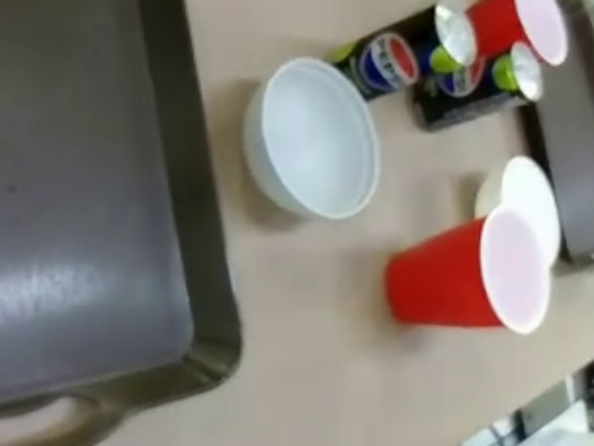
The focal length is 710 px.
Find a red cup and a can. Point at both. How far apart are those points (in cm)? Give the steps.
Red cup: at (481, 272), depth ≈ 49.8 cm
Can: at (428, 42), depth ≈ 56.1 cm
Offset in the image plane ≈ 18.5 cm
Depth offset = 56.1 - 49.8 = 6.3 cm
Straight-line distance = √(offset in the image plane² + depth offset²) = √(18.5² + 6.3²) = 19.5 cm
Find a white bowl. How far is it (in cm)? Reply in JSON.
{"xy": [311, 145], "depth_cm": 54.5}
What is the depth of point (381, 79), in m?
0.555
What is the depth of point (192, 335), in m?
0.441
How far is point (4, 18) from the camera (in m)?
0.391
